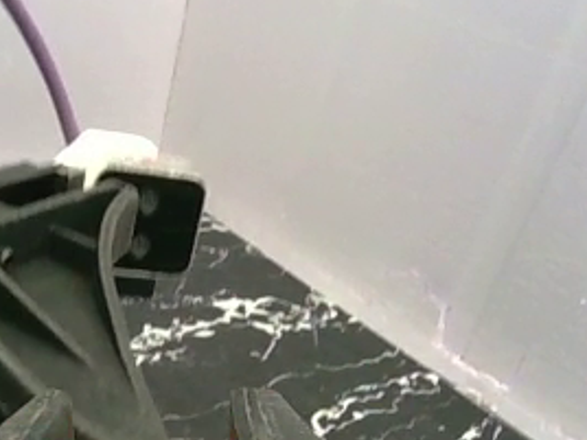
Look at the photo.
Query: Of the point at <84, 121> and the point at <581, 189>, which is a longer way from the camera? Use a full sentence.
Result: Of the point at <84, 121> and the point at <581, 189>, the one farther from the camera is the point at <84, 121>.
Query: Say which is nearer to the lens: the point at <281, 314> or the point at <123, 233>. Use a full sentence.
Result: In the comparison between the point at <281, 314> and the point at <123, 233>, the closer to the camera is the point at <123, 233>.
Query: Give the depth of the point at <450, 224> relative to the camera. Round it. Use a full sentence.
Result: The point at <450, 224> has a depth from the camera of 68 centimetres.
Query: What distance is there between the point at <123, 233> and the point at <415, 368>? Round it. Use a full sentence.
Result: The point at <123, 233> and the point at <415, 368> are 43 centimetres apart.
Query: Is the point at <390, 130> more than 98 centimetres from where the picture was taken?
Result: nope
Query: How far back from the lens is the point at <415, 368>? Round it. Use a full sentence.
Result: From the viewpoint of this photo, the point at <415, 368> is 66 centimetres away.
